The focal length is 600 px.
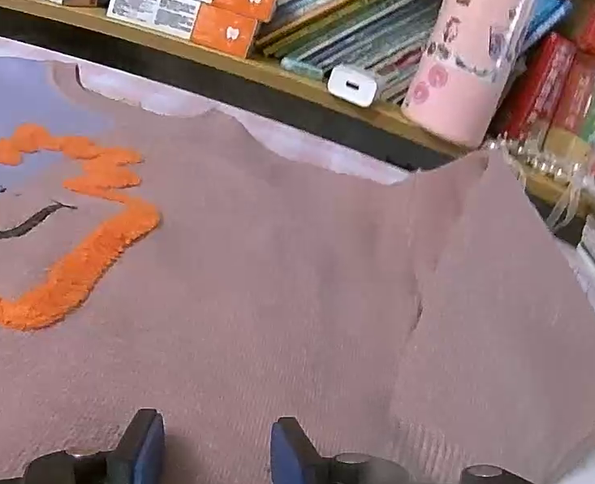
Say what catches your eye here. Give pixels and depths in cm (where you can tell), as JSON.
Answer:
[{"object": "bookshelf", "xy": [198, 51], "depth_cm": 54.4}, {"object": "pink sleeve", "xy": [490, 315]}, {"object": "single sweater", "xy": [248, 315], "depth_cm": 23.0}]

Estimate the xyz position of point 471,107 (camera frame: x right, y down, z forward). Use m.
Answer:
(0.162, -0.124, 0.535)

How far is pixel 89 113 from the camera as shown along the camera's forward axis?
1.223ft

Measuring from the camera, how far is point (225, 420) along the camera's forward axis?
0.581ft

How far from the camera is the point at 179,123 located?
0.409 meters

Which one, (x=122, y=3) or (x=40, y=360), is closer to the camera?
(x=40, y=360)

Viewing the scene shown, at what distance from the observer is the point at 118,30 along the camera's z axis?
539 mm

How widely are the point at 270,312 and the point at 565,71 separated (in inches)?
20.84

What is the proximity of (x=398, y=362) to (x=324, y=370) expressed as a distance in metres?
0.038

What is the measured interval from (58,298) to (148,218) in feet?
0.262

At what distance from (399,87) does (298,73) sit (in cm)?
10.5

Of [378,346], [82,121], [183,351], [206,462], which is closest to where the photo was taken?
[206,462]

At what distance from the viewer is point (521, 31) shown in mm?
516

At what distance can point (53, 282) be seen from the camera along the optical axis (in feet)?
0.668

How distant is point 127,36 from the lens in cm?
54.1

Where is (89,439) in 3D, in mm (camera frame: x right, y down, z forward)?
(-55, 53, 149)

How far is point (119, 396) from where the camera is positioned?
16.8 cm

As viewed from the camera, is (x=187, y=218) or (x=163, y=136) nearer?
(x=187, y=218)
